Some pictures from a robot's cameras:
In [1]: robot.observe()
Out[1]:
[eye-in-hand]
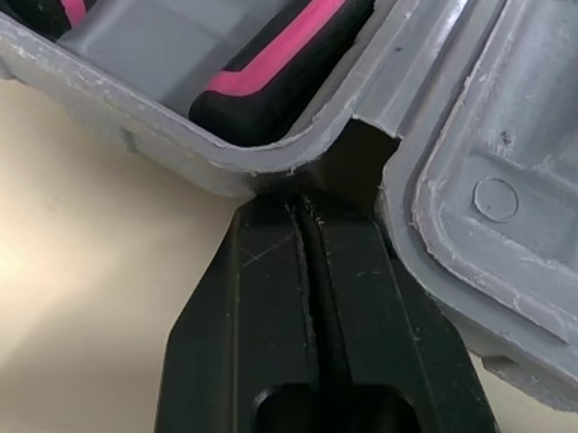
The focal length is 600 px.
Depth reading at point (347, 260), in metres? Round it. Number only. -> 0.08
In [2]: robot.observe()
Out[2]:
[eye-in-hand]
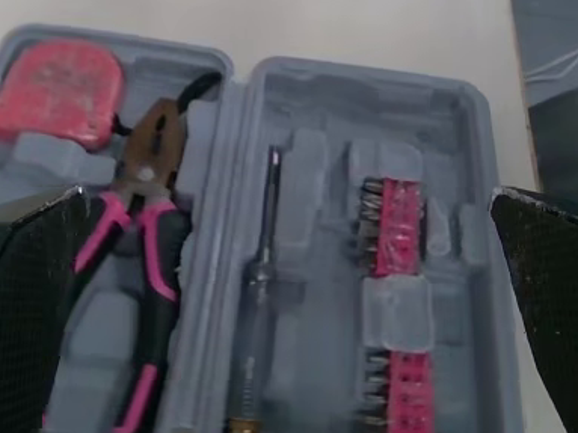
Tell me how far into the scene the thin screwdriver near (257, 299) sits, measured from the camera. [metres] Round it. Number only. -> 0.25
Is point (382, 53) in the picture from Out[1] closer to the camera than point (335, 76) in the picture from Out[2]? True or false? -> true
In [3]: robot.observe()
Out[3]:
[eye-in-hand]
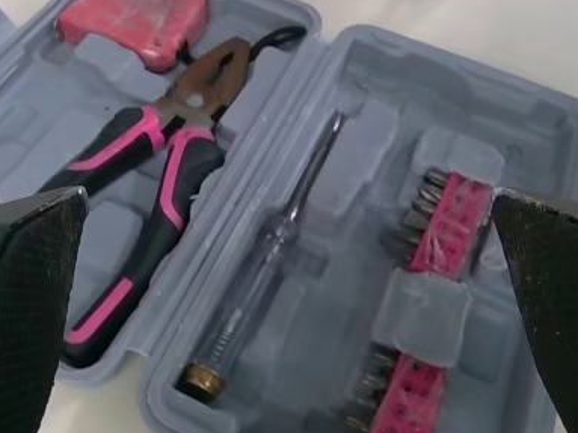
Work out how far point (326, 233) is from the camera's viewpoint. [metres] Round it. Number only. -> 0.23
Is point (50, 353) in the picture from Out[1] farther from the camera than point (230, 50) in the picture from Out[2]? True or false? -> false
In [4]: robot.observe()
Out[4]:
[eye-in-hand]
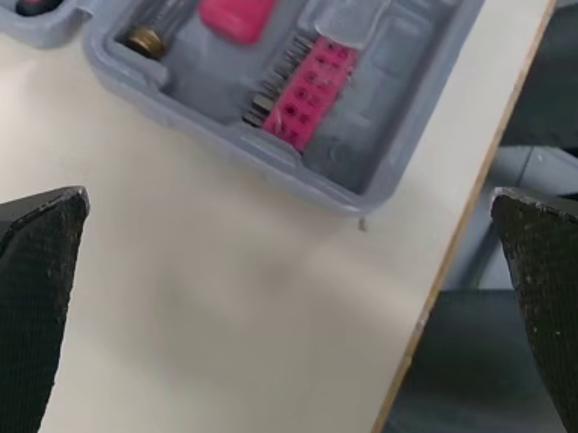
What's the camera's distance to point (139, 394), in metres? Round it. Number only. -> 0.18
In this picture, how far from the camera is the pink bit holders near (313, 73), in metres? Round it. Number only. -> 0.21
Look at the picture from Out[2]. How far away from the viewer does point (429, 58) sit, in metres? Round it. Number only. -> 0.34
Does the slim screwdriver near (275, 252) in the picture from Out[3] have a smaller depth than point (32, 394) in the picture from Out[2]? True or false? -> false
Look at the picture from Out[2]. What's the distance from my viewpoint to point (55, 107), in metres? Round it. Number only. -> 0.27
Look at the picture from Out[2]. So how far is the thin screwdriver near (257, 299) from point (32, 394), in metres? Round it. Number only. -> 0.18
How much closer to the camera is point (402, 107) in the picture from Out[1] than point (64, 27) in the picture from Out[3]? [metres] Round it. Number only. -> 0.17
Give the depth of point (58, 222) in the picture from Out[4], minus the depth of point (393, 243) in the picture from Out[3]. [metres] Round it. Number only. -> -0.15
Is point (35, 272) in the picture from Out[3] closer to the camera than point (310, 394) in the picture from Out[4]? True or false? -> true
